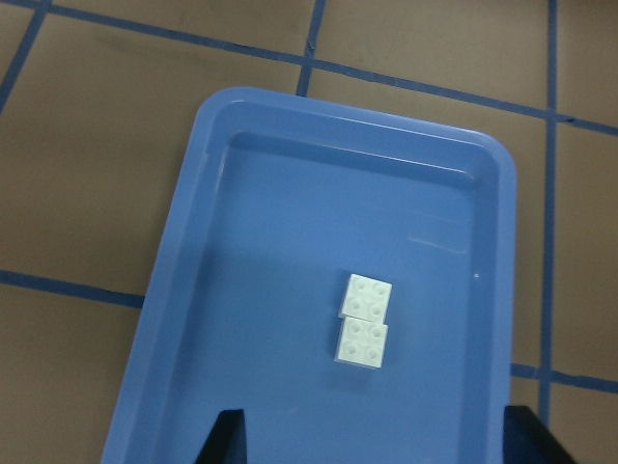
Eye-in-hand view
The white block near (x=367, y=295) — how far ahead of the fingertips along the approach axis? 202 millimetres
